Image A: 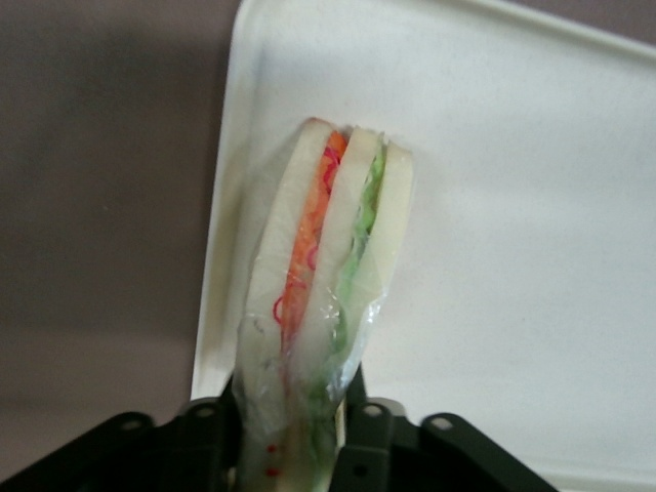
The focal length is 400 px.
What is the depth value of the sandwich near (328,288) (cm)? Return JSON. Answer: {"estimate_cm": 12.6}
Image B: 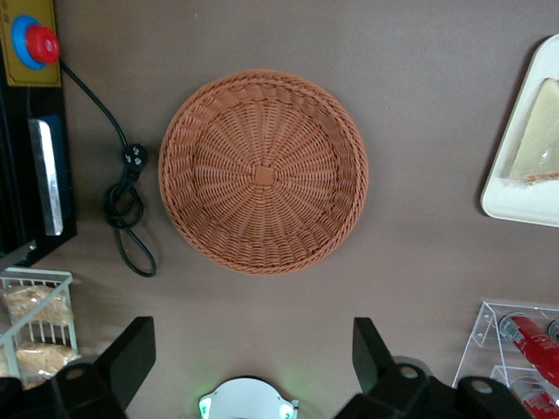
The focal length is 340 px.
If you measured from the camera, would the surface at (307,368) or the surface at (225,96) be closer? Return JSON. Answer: {"estimate": "surface at (225,96)"}
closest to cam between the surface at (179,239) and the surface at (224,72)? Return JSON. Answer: {"estimate": "surface at (224,72)"}
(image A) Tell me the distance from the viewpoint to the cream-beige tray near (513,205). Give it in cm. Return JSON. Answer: {"estimate_cm": 19.7}
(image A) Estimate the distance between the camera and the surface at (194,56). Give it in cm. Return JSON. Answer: {"estimate_cm": 15.9}
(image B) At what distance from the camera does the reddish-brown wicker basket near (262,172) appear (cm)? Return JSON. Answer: {"estimate_cm": 50.8}
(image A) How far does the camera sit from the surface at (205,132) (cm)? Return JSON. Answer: {"estimate_cm": 17.2}
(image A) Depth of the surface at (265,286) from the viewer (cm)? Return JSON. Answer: {"estimate_cm": 12.6}
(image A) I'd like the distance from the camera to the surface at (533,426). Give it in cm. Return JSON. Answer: {"estimate_cm": 27.0}
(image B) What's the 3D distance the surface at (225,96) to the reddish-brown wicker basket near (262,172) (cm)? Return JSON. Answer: {"estimate_cm": 12.0}
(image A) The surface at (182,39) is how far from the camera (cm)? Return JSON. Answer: {"estimate_cm": 15.6}
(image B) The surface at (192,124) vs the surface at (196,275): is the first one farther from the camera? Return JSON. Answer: {"estimate": false}
